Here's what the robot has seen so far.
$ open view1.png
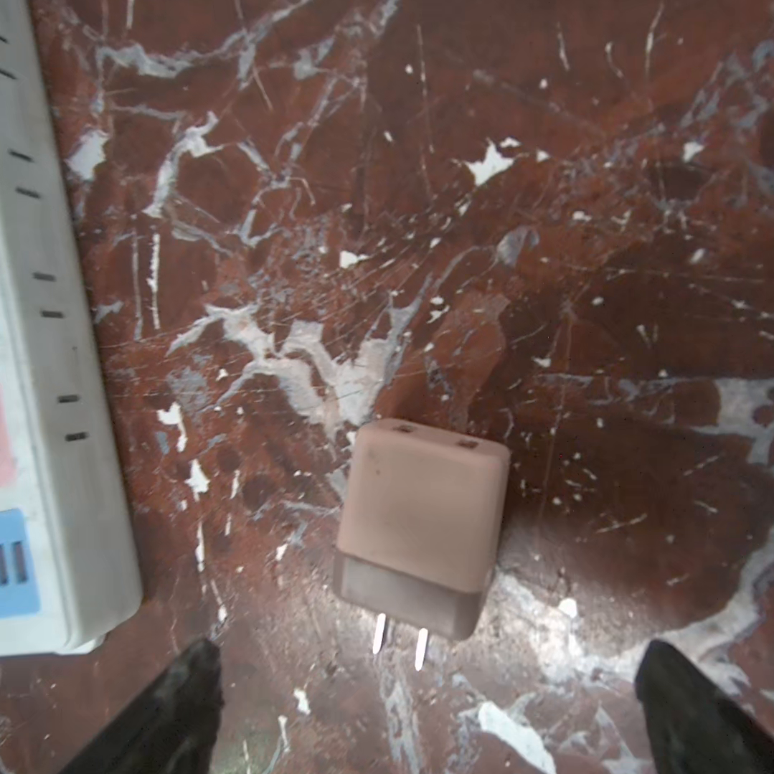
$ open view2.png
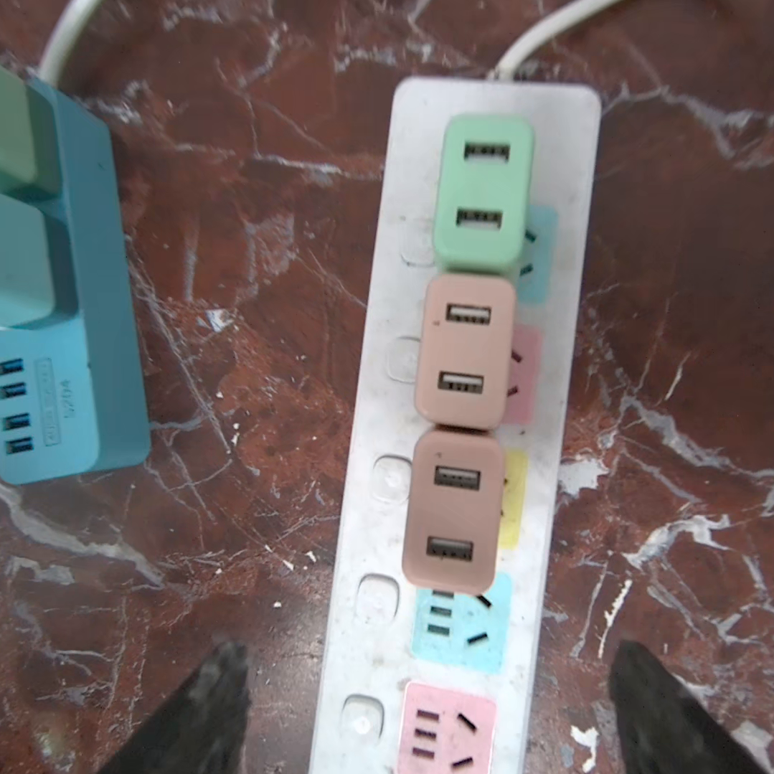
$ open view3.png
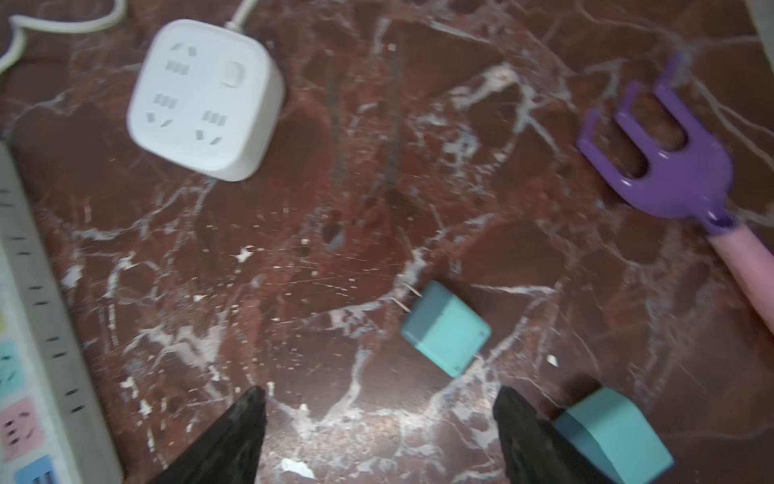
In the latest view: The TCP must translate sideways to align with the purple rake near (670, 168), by 20.2cm right.
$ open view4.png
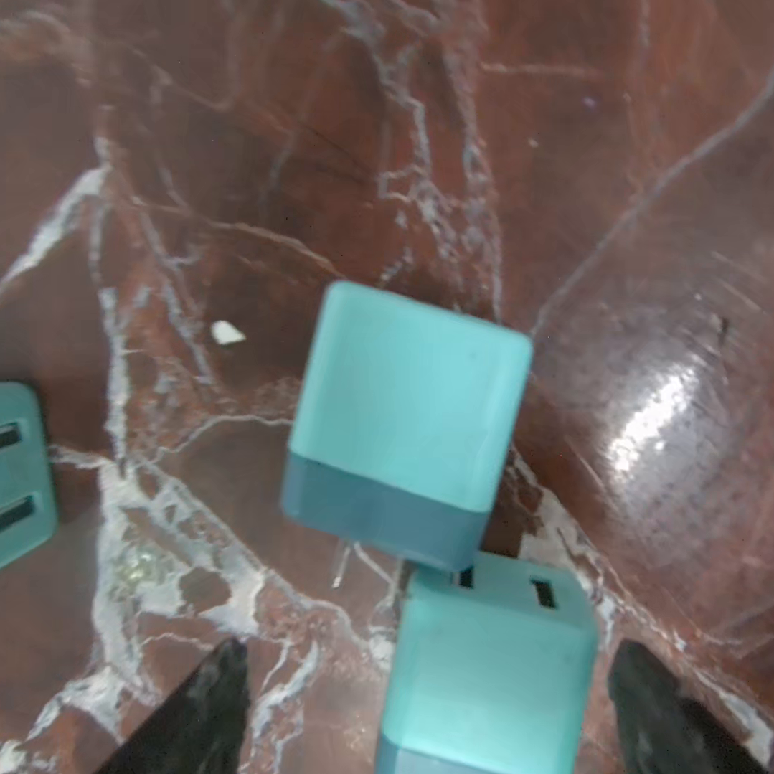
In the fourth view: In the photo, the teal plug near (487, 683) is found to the right of the gripper.
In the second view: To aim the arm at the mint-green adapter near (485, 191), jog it 1.9cm right and 7.2cm up.
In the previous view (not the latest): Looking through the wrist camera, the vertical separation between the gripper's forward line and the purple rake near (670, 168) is 4.7cm up.
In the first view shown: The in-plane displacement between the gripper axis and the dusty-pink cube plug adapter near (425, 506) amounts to 0.2cm right and 0.8cm up.
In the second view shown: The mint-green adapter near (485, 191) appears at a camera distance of 13.5cm.
